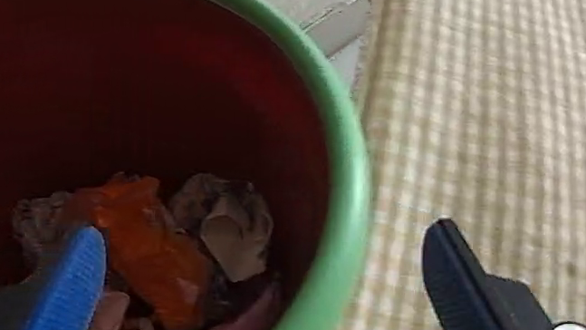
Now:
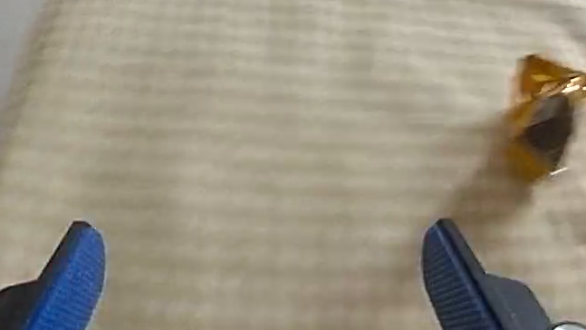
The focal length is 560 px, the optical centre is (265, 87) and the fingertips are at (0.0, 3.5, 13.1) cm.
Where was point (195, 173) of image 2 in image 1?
[546, 125]
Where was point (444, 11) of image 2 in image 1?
out of view
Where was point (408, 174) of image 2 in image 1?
out of view
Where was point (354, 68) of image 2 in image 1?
out of view
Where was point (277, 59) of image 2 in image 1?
[582, 48]
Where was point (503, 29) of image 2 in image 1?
out of view
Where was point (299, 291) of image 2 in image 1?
out of view
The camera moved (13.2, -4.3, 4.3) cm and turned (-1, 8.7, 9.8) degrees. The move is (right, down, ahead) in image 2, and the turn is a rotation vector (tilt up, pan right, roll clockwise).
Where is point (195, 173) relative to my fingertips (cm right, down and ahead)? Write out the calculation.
In image 1: (546, 125)
Lens distortion: too large to triangulate
Depth by eye ≈ 23.6 cm
Right of the camera = (x − centre x) × depth ÷ focal length = (195 − 265) × 23.6 ÷ 560 = -3.0 cm
Down from the camera = (y − centre y) × depth ÷ focal length = (173 − 87) × 23.6 ÷ 560 = 3.6 cm
Offset = (right, down, depth) − fingertips = (-3.0, 3.6, 23.6) − (0.0, 3.5, 13.1) = (-3.0, 0.1, 10.5) cm
Between the fingers? no
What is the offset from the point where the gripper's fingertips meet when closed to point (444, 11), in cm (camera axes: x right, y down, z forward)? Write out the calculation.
In image 1: out of view, so can't triangulate
Depth by eye ≈ 31.2 cm
Right of the camera ≈ 10.4 cm
Down from the camera ≈ -4.4 cm
Offset = (right, down, depth) − fingertips = (10.4, -4.4, 31.2) − (0.0, 3.5, 13.1) = (10.4, -7.9, 18.1) cm
Between the fingers? no
